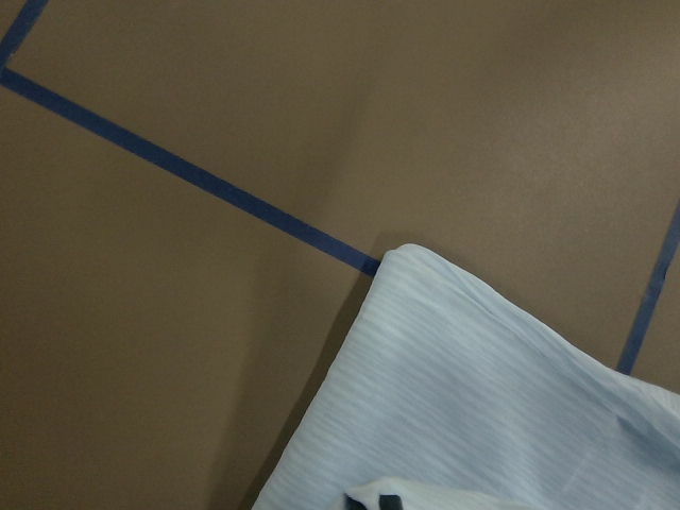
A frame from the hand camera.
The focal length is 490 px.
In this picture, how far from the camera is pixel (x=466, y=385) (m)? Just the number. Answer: 0.282
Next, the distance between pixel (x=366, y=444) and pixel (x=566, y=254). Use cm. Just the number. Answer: 16.1
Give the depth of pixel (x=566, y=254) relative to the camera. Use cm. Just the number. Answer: 29.3
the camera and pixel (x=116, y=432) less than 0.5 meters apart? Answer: yes
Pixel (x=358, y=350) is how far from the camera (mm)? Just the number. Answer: 276
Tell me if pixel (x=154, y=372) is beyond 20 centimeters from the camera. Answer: yes
